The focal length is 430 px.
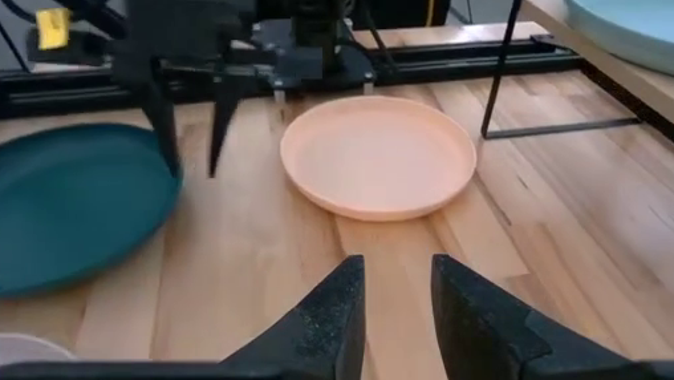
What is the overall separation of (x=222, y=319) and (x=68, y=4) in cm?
35.0

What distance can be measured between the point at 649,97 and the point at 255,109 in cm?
38.4

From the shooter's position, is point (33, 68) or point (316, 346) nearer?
point (316, 346)

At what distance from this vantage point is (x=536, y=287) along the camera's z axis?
0.308 meters

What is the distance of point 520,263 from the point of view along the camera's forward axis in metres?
0.324

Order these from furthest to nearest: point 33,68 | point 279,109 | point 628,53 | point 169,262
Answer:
point 33,68
point 279,109
point 169,262
point 628,53

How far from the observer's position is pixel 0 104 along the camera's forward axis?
486 mm

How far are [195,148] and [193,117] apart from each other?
2.40 inches

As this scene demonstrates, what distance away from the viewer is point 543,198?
381mm

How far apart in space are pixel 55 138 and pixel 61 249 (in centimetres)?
13.5

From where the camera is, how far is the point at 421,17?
4.333 ft

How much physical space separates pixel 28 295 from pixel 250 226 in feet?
0.520

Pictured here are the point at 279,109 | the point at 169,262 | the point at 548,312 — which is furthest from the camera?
the point at 279,109

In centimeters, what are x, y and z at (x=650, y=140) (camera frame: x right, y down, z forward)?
(34.6, -5.5, 45.2)

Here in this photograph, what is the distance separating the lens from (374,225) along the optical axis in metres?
0.361

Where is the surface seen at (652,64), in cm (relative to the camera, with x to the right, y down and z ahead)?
(18.8, -7.5, 24.5)

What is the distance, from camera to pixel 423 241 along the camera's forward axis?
0.344 metres

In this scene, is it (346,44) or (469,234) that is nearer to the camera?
(469,234)

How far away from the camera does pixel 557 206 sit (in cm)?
37.3

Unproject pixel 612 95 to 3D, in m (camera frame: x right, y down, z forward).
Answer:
(0.351, -0.121, 0.527)

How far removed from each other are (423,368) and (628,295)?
167mm

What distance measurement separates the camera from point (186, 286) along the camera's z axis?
316 mm

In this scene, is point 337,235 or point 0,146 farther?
point 0,146
